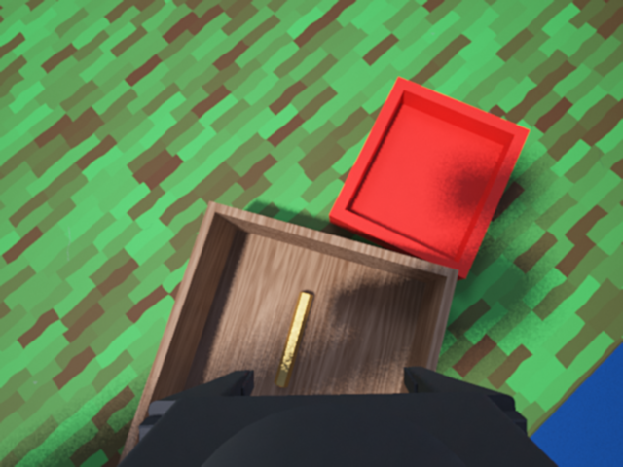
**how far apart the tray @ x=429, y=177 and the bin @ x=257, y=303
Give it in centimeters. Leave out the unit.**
14.6

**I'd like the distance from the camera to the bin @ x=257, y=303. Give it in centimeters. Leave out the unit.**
26.8

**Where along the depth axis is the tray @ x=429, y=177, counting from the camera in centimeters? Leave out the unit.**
27.7

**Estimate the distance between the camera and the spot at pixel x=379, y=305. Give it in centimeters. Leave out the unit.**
26.3

